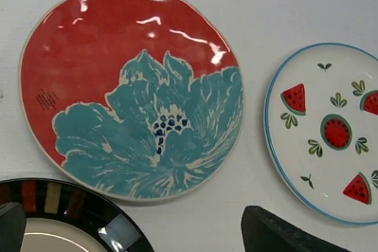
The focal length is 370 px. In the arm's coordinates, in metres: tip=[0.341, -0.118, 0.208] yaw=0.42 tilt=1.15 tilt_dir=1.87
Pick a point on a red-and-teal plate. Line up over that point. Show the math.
Red-and-teal plate: pixel (133, 89)
Going straight down, the gripper lands at: (87, 239)
Error right in the picture ≈ 0.037 m
Error up in the picture ≈ 0.144 m
Picture right, in the arm's axes = (cos(yaw), sin(yaw)) = (cos(0.42), sin(0.42)) = (0.913, 0.408)
Picture up, in the arm's axes = (-sin(yaw), cos(yaw)) = (-0.408, 0.913)
Move = error right * picture right + error up * picture up = 0.037 * (0.913, 0.408) + 0.144 * (-0.408, 0.913) = (-0.025, 0.147) m
New position = tip + move = (0.341, -0.118) + (-0.025, 0.147) = (0.316, 0.029) m
Length of the move = sqrt((-0.025)^2 + 0.147^2) = 0.149 m
Lined up before the move (within 0.02 m)? 0.149 >= 0.02, so no
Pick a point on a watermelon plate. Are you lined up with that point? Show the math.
Watermelon plate: pixel (345, 131)
Going straight down, the gripper lands at: (87, 239)
Error right in the picture ≈ 0.280 m
Error up in the picture ≈ 0.125 m
Picture right, in the arm's axes = (cos(yaw), sin(yaw)) = (cos(0.42), sin(0.42)) = (0.913, 0.408)
Picture up, in the arm's axes = (-sin(yaw), cos(yaw)) = (-0.408, 0.913)
Move = error right * picture right + error up * picture up = 0.280 * (0.913, 0.408) + 0.125 * (-0.408, 0.913) = (0.205, 0.228) m
New position = tip + move = (0.341, -0.118) + (0.205, 0.228) = (0.546, 0.110) m
Length of the move = sqrt(0.205^2 + 0.228^2) = 0.307 m
Lined up (within 0.02 m)? 0.307 >= 0.02, so no
